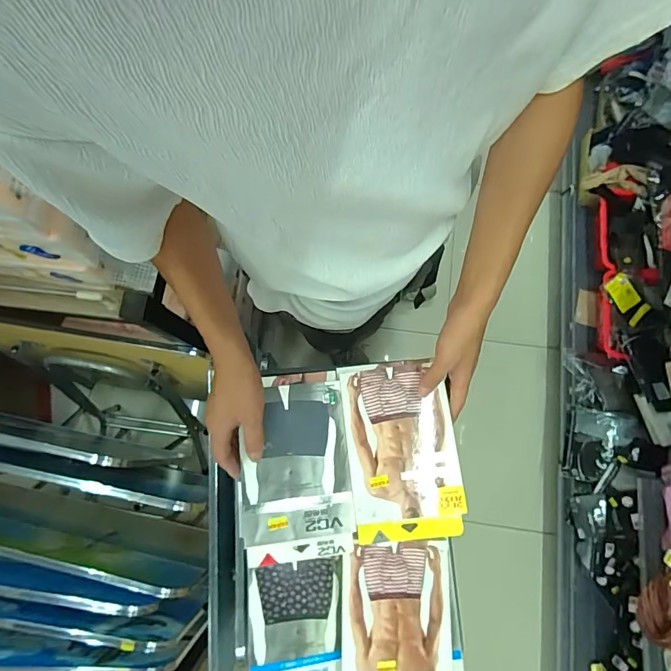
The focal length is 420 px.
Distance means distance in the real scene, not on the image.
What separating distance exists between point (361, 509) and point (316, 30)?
463mm

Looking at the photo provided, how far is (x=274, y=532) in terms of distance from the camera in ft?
1.58

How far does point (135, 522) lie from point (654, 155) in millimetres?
2084

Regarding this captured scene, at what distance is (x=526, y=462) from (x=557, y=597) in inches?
16.81

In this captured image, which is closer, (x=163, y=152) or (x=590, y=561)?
(x=163, y=152)

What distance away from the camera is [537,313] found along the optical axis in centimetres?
162.2

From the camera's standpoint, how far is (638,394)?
3.947 ft

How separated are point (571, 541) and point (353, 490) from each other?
3.578 feet

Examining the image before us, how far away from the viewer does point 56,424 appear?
145.2 centimetres

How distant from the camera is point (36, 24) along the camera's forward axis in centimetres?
17.5

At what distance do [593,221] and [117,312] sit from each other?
146.8 cm

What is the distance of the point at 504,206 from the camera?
437mm

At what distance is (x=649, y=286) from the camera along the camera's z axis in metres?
1.30

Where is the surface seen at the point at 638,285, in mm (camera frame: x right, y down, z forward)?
(953, -158, 1317)

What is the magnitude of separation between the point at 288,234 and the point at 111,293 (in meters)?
0.39

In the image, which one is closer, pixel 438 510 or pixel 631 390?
pixel 438 510

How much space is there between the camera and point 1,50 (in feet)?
0.59

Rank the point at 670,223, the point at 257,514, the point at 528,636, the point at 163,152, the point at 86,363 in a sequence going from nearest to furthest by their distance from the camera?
the point at 163,152 < the point at 257,514 < the point at 86,363 < the point at 670,223 < the point at 528,636

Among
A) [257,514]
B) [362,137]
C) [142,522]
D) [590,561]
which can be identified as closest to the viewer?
[362,137]

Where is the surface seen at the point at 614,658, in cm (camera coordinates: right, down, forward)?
(77.1, 89.1, 115.4)

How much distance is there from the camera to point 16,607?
2.587ft

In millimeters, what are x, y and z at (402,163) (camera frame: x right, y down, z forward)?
(52, -134, 326)

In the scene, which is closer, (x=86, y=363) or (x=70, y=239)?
(x=70, y=239)
